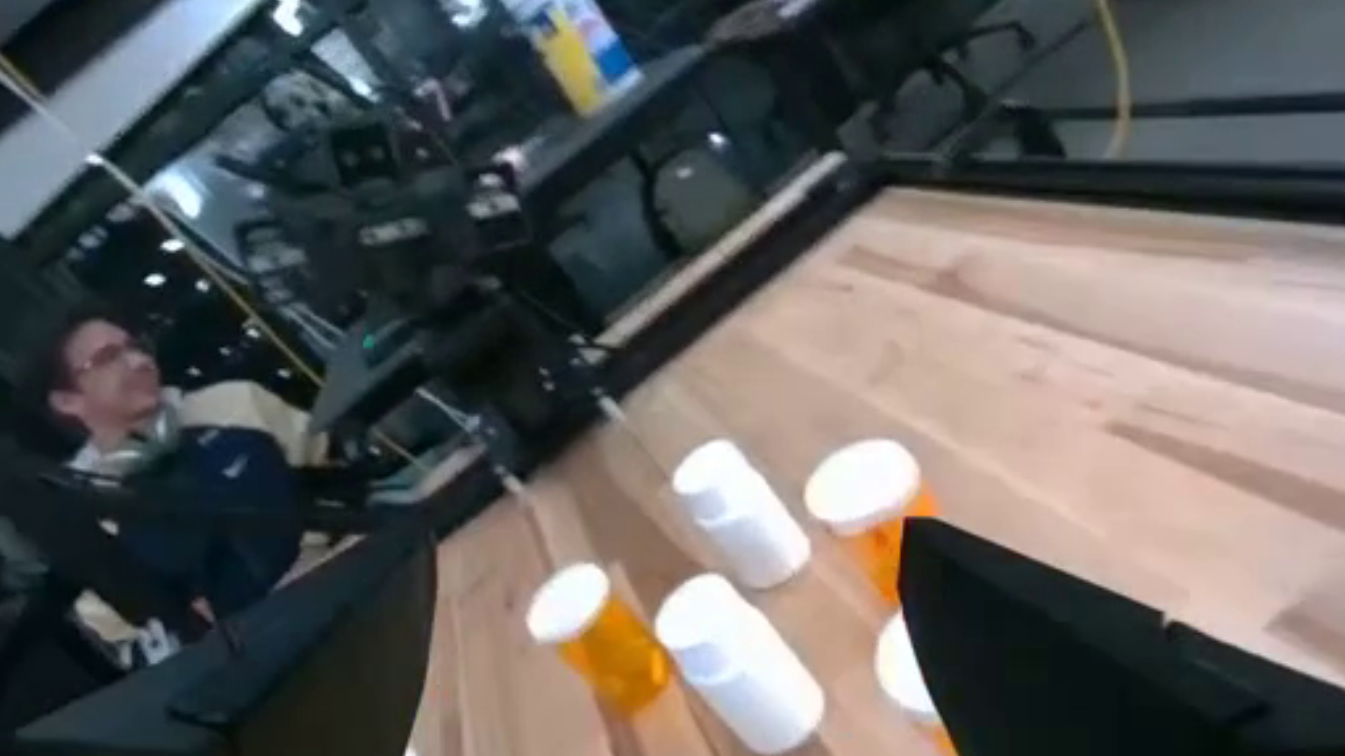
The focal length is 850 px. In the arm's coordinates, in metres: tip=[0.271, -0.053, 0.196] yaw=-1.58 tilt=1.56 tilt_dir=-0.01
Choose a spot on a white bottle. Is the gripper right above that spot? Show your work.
White bottle: at (746, 673)
Spot straight below the gripper: below the image
Error right in the image ≈ -0.058 m
Error up in the image ≈ 0.172 m
Image right, in the arm's axes = (cos(yaw), sin(yaw)) = (cos(-1.58), sin(-1.58)) = (-0.009, -1.000)
Image up, in the arm's axes = (-sin(yaw), cos(yaw)) = (1.000, -0.009)
Move = error right × image right + error up × image up = -0.058 × (-0.009, -1.000) + 0.172 × (1.000, -0.009) = (0.173, 0.056) m
New position = tip + move = (0.271, -0.053) + (0.173, 0.056) = (0.444, 0.003) m
Distance to move = √(0.173² + 0.056²) = 0.182 m
Lined up (within 0.02 m)? 0.182 ≥ 0.02, so no
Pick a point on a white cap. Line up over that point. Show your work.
White cap: at (862, 488)
Spot straight below the gripper: below the image
Error right in the image ≈ 0.017 m
Error up in the image ≈ 0.207 m
Image right, in the arm's axes = (cos(yaw), sin(yaw)) = (cos(-1.58), sin(-1.58)) = (-0.009, -1.000)
Image up, in the arm's axes = (-sin(yaw), cos(yaw)) = (1.000, -0.009)
Move = error right × image right + error up × image up = 0.017 × (-0.009, -1.000) + 0.207 × (1.000, -0.009) = (0.207, -0.019) m
New position = tip + move = (0.271, -0.053) + (0.207, -0.019) = (0.478, -0.072) m
Distance to move = √(0.207² + (-0.019)²) = 0.208 m
Lined up to begin with (within 0.02 m)? 0.208 ≥ 0.02, so no
